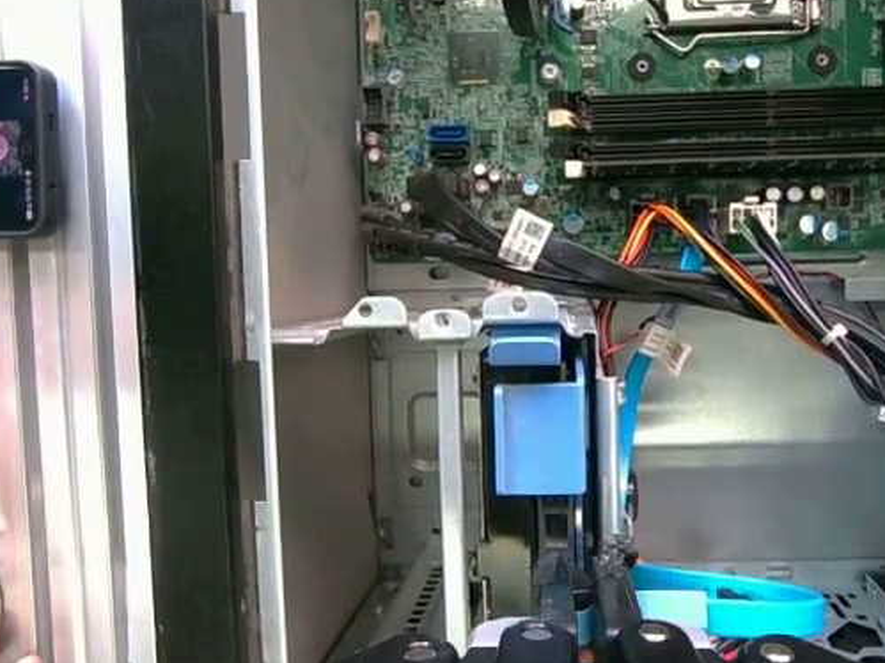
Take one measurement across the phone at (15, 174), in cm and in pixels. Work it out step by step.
True size: about 7.8 cm
Endpoints: (15, 62), (15, 236)
Apparent size = 236 - 62 = 174 px
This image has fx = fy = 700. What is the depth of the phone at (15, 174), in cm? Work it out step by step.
Depth = focal length * true size / apparent size = 700 * 7.8 / 174 = 31.4 cm
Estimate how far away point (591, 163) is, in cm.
27.6
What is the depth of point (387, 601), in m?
0.289
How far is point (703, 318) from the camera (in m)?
0.318
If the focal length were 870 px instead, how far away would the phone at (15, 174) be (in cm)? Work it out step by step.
Depth = focal length * true size / apparent size = 870 * 7.8 / 174 = 39.0 cm
